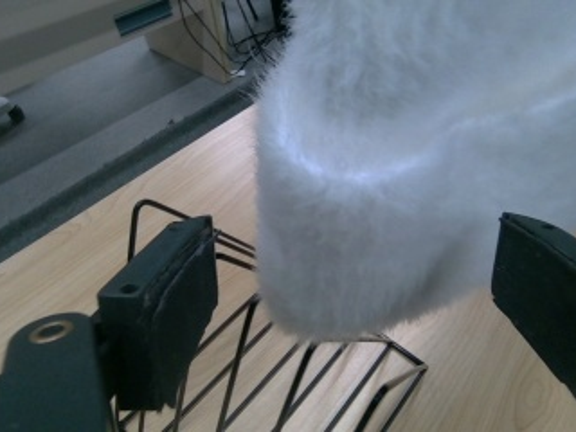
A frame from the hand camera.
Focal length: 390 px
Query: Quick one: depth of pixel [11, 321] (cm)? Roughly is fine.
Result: 38 cm.
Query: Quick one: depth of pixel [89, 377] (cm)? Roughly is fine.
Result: 5 cm.
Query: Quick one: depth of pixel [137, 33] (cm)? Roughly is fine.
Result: 141 cm.
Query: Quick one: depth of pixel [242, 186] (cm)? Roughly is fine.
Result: 47 cm.
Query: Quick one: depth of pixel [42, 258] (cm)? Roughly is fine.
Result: 42 cm.
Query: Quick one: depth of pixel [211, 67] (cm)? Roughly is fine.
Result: 178 cm.
